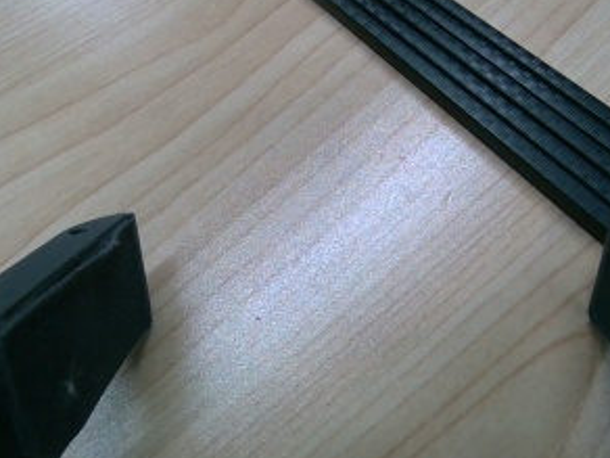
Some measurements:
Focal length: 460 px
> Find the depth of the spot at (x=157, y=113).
0.117m
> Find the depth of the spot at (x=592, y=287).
0.093m
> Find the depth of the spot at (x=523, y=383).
0.087m
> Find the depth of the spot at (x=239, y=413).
0.088m
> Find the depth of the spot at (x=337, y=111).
0.115m
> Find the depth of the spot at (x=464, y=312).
0.093m
